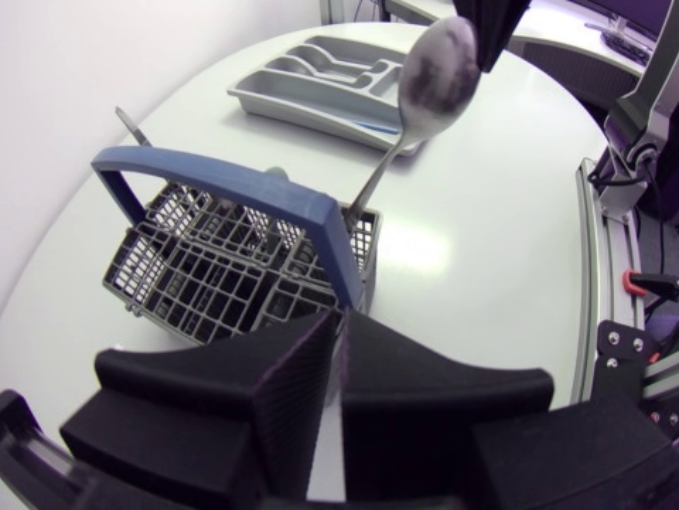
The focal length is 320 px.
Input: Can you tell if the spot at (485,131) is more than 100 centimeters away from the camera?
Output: nope
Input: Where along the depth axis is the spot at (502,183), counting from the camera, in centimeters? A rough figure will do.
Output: It's roughly 40 centimeters from the lens.
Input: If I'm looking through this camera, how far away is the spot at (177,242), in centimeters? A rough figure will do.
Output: Close to 25 centimeters.
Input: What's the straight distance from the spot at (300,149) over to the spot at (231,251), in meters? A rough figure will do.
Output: I get 0.28 meters.
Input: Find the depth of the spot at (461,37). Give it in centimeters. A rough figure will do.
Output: The spot at (461,37) sits about 10 centimeters away.
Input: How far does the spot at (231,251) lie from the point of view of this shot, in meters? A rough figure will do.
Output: It's roughly 0.24 meters from the lens.
